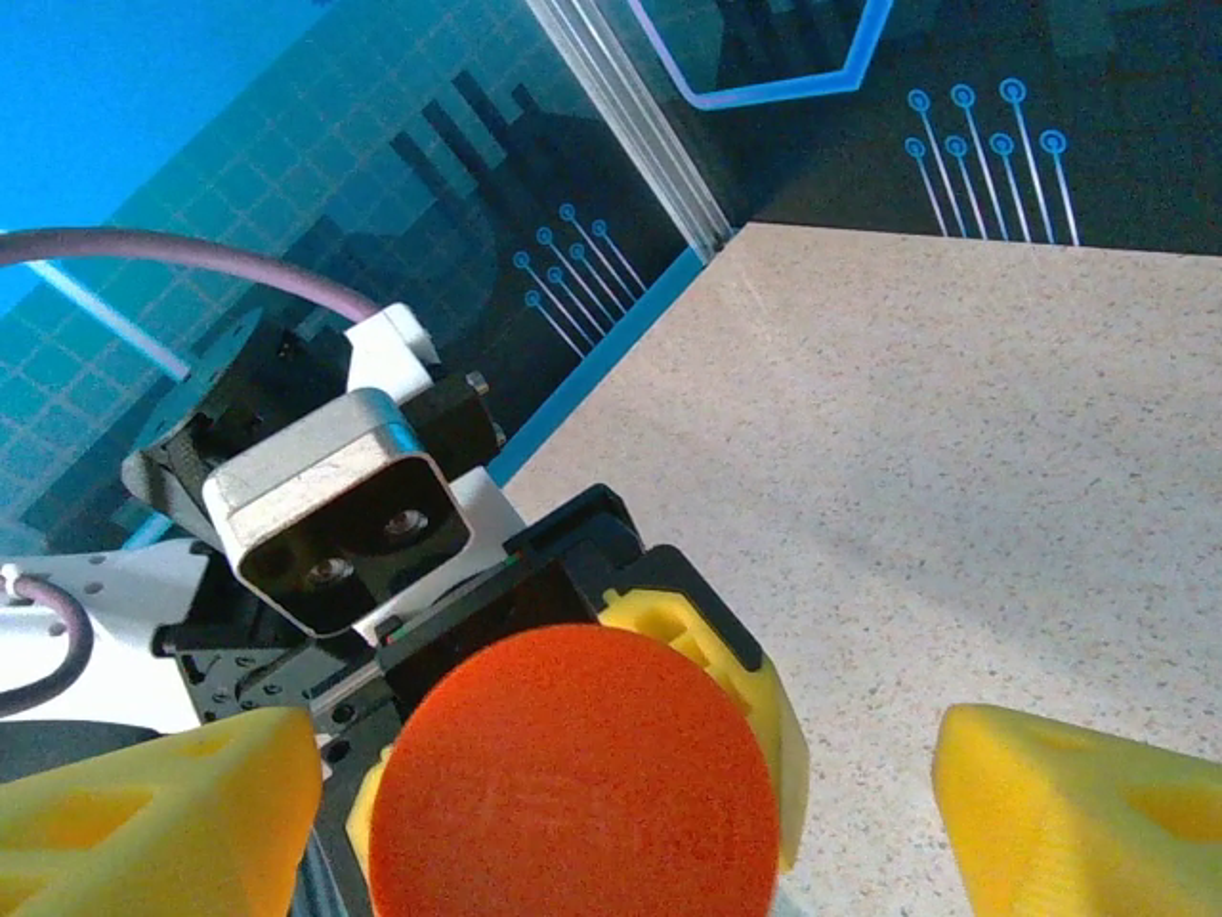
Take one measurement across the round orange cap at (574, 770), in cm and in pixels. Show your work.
True size ~ 4.5 cm
Endpoints: (382, 770), (766, 770)
Apparent size = 766 - 382 = 384 px
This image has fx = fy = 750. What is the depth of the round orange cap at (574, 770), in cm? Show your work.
Depth = focal length * true size / apparent size = 750 * 4.5 / 384 = 8.8 cm
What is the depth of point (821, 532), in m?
0.507
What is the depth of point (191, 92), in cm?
61.3
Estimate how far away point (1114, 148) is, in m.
0.457
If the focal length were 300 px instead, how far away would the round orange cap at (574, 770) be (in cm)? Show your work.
Depth = focal length * true size / apparent size = 300 * 4.5 / 384 = 3.5 cm
